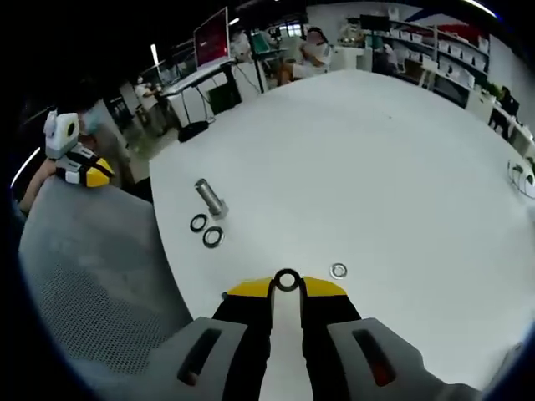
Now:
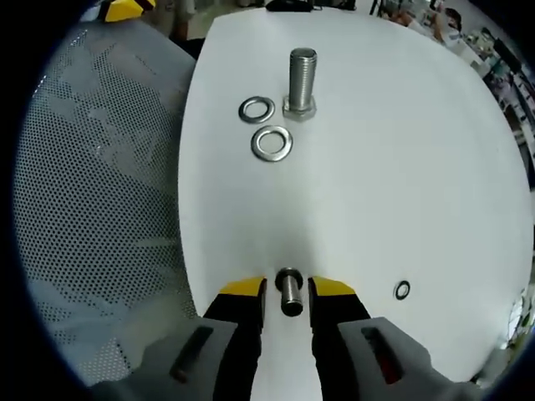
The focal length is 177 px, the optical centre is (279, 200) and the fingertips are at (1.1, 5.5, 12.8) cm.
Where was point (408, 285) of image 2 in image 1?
[343, 266]
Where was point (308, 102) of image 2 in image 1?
[221, 205]
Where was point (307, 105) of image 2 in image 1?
[221, 207]
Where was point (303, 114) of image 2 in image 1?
[221, 213]
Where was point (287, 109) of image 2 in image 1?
[213, 215]
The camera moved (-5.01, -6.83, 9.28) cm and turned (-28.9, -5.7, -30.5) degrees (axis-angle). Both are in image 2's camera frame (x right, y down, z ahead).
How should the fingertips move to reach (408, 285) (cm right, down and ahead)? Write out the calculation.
In image 1: (343, 266)
Lens distortion: too large to triangulate
Depth ~ 12.1 cm
Right of the camera ~ 12.4 cm
Down from the camera ~ 8.2 cm
From the fingertips = (right, down, depth) - fingertips = (12.4, 8.2, 12.1) - (1.1, 5.5, 12.8) = (11.3, 2.7, -0.7) cm
Is that point where the fingertips would close? no
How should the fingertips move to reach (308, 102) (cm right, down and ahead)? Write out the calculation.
In image 1: (221, 205)
Lens distortion: too large to triangulate
Depth ~ 13.7 cm
Right of the camera ~ 2.5 cm
Down from the camera ~ -8.6 cm
From the fingertips = (right, down, depth) - fingertips = (2.5, -8.6, 13.7) - (1.1, 5.5, 12.8) = (1.4, -14.1, 0.9) cm
Is that point where the fingertips would close? no
